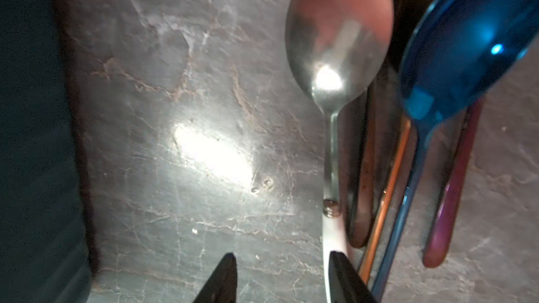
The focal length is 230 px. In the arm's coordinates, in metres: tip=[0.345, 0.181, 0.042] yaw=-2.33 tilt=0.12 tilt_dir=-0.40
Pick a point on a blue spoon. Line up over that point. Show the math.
Blue spoon: pixel (476, 28)
Where the gripper would land: (286, 215)
Offset right in the picture: about 0.054 m
Offset up in the picture: about 0.084 m
Picture right, in the arm's axes = (cos(yaw), sin(yaw)) = (cos(-2.33), sin(-2.33)) = (-0.688, -0.725)
Picture up, in the arm's axes = (-sin(yaw), cos(yaw)) = (0.725, -0.688)
Move = offset right * picture right + offset up * picture up = 0.054 * (-0.688, -0.725) + 0.084 * (0.725, -0.688) = (0.024, -0.097) m
Goal = tip + move = (0.345, 0.181) + (0.024, -0.097) = (0.369, 0.084) m
Length of the move = sqrt(0.024^2 + (-0.097)^2) = 0.100 m
Already lined up (within 0.02 m)? 0.100 >= 0.02, so no
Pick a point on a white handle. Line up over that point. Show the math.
White handle: pixel (334, 236)
Where the gripper would land: (286, 215)
Offset right in the picture: about 0.023 m
Offset up in the picture: about 0.002 m
Picture right, in the arm's axes = (cos(yaw), sin(yaw)) = (cos(-2.33), sin(-2.33)) = (-0.688, -0.725)
Picture up, in the arm's axes = (-sin(yaw), cos(yaw)) = (0.725, -0.688)
Move = offset right * picture right + offset up * picture up = 0.023 * (-0.688, -0.725) + 0.002 * (0.725, -0.688) = (-0.014, -0.018) m
Goal = tip + move = (0.345, 0.181) + (-0.014, -0.018) = (0.331, 0.163) m
Length of the move = sqrt((-0.014)^2 + (-0.018)^2) = 0.023 m
Already lined up (within 0.02 m)? 0.023 >= 0.02, so no
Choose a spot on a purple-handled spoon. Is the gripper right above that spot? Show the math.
Purple-handled spoon: pixel (450, 190)
Where the gripper would land: (286, 215)
Offset right in the picture: about 0.079 m
Offset up in the picture: about 0.018 m
Picture right, in the arm's axes = (cos(yaw), sin(yaw)) = (cos(-2.33), sin(-2.33)) = (-0.688, -0.725)
Picture up, in the arm's axes = (-sin(yaw), cos(yaw)) = (0.725, -0.688)
Move = offset right * picture right + offset up * picture up = 0.079 * (-0.688, -0.725) + 0.018 * (0.725, -0.688) = (-0.041, -0.070) m
Goal = tip + move = (0.345, 0.181) + (-0.041, -0.070) = (0.304, 0.111) m
Length of the move = sqrt((-0.041)^2 + (-0.070)^2) = 0.081 m
Lined up (within 0.02 m)? 0.081 >= 0.02, so no
